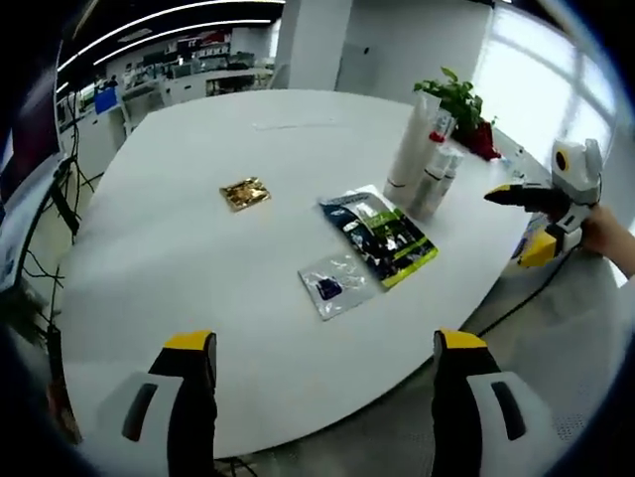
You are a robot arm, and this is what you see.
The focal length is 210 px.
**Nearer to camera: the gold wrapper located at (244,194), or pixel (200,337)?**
Pixel (200,337), by the look of it.

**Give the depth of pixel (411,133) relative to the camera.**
Looks like 0.247 metres.

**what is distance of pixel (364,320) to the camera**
I'd estimate 0.199 metres.

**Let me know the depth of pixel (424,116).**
I'd say 0.226 metres.

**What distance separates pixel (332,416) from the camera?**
Estimated at 0.132 metres.

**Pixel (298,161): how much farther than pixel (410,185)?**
0.069 metres farther.

